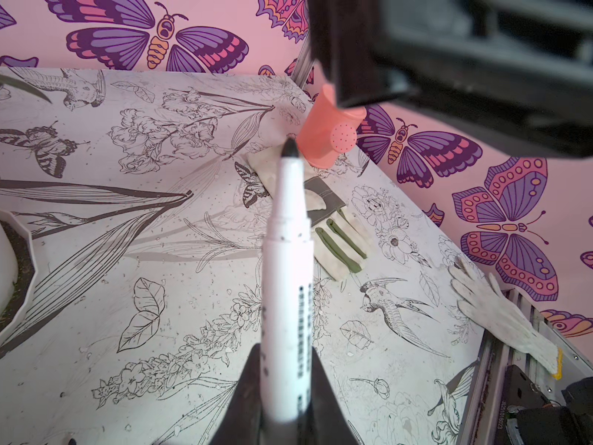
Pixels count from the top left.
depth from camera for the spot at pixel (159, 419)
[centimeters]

20.2 cm

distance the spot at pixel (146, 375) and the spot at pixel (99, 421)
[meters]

0.038 m

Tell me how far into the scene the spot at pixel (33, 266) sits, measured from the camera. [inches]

8.0 in

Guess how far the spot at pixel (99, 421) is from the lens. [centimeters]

18.5 cm

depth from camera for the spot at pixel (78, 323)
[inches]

8.3 in

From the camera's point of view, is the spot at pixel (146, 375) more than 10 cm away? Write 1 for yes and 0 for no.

1

